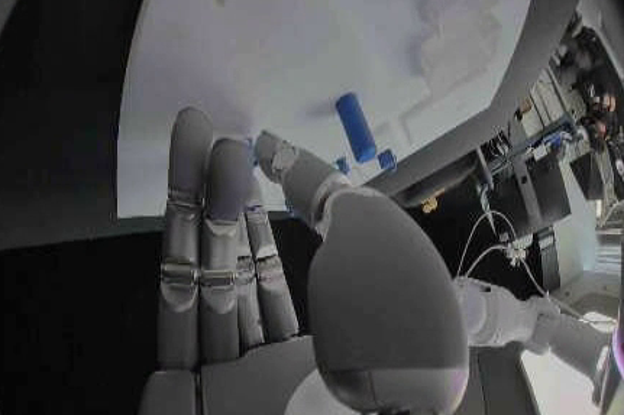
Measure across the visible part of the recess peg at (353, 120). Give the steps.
Real span ≈ 4.1 cm
Edges: (343, 94), (369, 160)
Span in pixels = √((369 - 343)² + (160 - 94)²) = 71 px
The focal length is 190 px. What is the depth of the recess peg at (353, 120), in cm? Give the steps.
Depth = focal length × real span / span in pixels = 190 × 4.1 / 71 = 11.0 cm
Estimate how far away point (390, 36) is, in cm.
9.2
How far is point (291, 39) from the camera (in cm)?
8.0
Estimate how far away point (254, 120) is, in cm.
12.3
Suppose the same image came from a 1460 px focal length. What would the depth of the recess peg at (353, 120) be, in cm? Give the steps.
Depth = focal length × real span / span in pixels = 1460 × 4.1 / 71 = 84.3 cm
